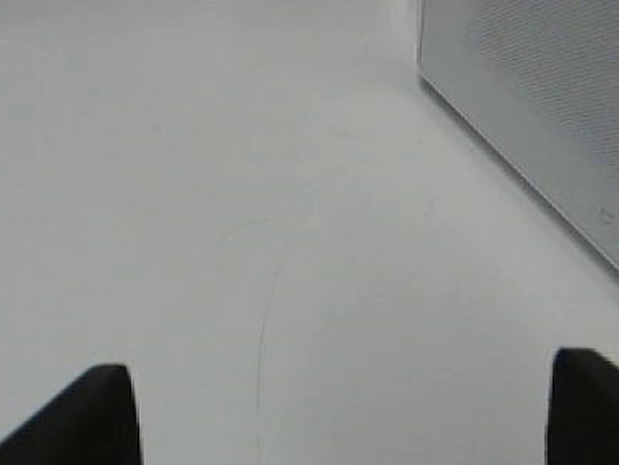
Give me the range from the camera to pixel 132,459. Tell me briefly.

Around 11.8 centimetres.

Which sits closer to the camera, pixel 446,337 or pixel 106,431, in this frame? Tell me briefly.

Pixel 106,431 is closer to the camera.

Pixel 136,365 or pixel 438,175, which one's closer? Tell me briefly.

Pixel 136,365 is closer to the camera.

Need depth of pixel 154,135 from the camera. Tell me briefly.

Its depth is about 52.5 centimetres.

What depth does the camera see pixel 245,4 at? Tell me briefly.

Looks like 61.5 centimetres.

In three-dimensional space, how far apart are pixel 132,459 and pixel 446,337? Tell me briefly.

Just about 31.6 centimetres.

